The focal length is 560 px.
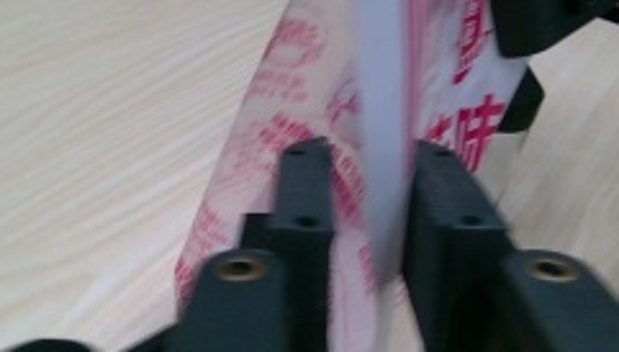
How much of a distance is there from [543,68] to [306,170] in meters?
0.408

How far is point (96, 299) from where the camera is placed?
0.239 metres

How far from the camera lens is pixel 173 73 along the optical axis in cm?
38.6

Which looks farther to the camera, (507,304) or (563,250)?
(563,250)

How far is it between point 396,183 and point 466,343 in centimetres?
2.9

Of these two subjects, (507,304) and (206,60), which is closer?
(507,304)

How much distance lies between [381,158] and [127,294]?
18.3 cm

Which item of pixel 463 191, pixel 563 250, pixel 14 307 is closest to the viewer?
pixel 463 191

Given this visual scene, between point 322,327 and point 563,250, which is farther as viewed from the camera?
point 563,250

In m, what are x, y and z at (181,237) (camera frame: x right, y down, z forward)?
(-0.061, 0.030, 0.270)

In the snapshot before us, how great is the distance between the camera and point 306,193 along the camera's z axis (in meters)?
0.087

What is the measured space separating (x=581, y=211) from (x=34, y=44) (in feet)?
1.233

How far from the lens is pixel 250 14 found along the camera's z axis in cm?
47.3

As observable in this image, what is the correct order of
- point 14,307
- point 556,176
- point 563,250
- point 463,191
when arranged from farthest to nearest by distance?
point 556,176
point 563,250
point 14,307
point 463,191

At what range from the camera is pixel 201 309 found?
0.064 meters

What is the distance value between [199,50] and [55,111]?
0.117m

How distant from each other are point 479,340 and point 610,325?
22mm

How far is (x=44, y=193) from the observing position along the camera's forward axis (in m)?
0.286

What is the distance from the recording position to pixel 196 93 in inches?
14.56

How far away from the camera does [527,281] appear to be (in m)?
0.068

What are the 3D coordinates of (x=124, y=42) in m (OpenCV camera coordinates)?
(-0.134, -0.097, 0.413)

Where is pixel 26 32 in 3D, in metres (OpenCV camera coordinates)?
(-0.205, -0.104, 0.412)

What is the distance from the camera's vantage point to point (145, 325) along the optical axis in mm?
231
